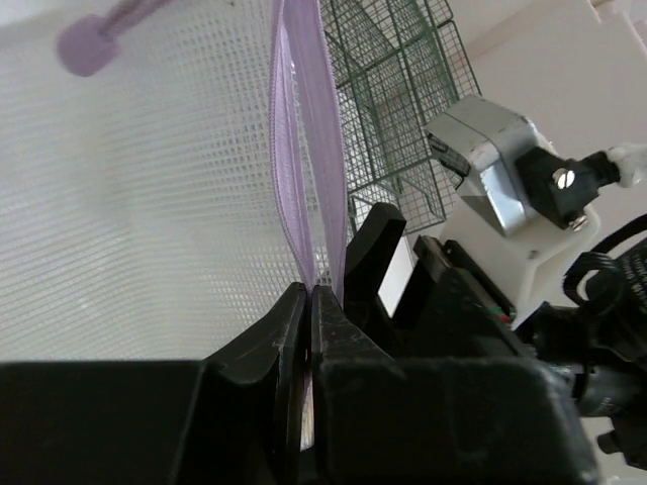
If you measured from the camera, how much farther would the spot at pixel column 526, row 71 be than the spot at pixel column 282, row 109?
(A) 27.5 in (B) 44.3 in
(A)
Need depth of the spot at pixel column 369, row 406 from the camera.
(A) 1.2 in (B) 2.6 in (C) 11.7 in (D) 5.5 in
(A)
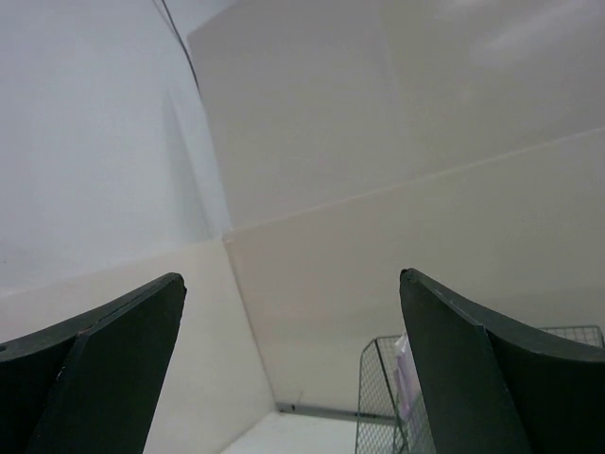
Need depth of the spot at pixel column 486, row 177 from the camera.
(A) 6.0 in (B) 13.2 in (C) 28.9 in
(C)
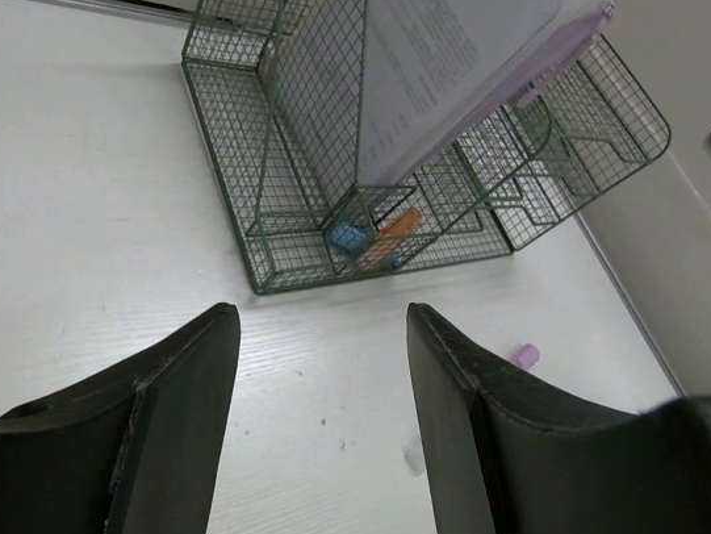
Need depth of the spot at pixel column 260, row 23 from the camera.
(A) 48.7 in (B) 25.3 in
(B)
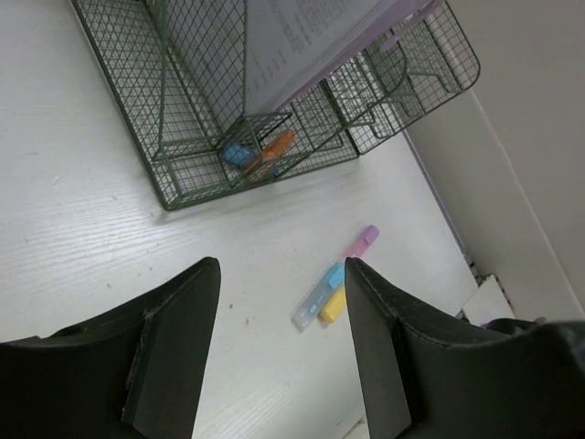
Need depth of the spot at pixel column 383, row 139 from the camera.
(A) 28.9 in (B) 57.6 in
(A)
